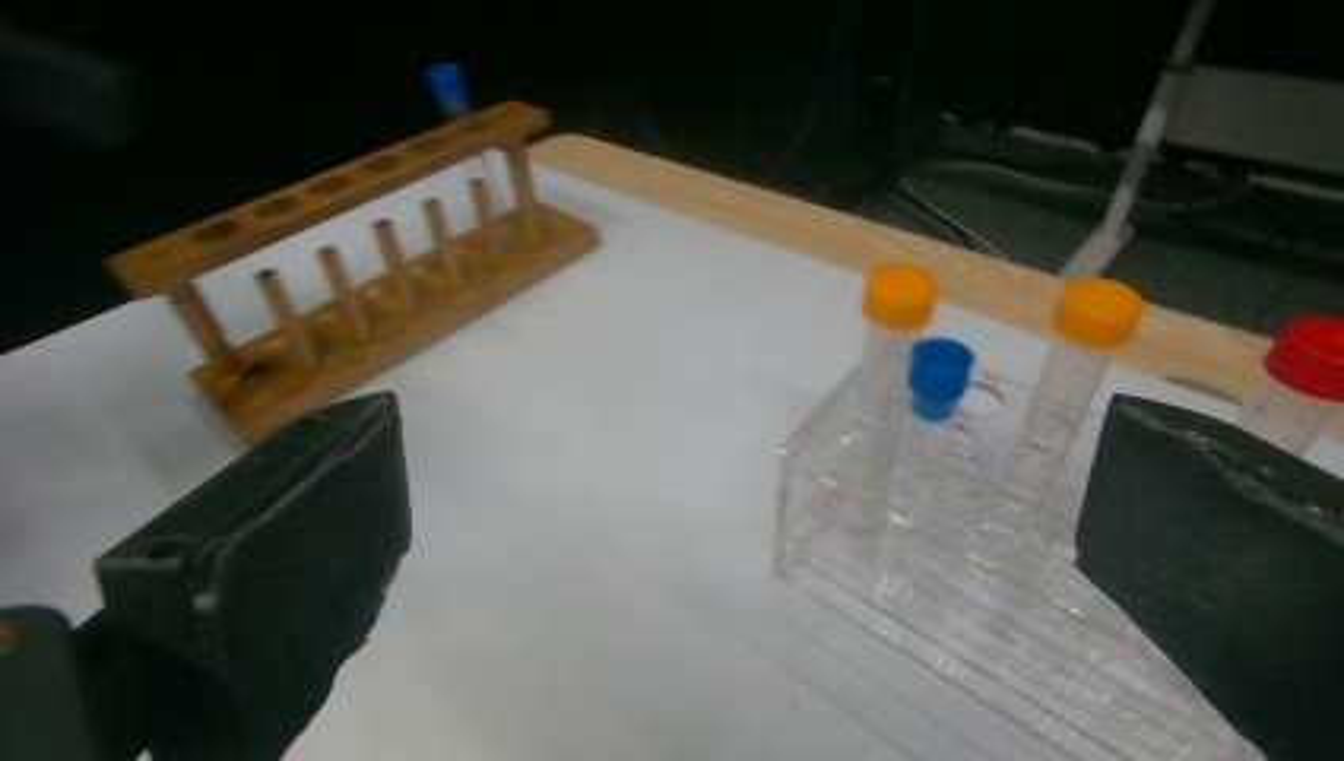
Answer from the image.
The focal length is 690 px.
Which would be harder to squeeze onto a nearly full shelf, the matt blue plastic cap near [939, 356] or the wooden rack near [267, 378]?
the wooden rack
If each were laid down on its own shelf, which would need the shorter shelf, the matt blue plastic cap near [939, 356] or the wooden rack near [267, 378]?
the matt blue plastic cap
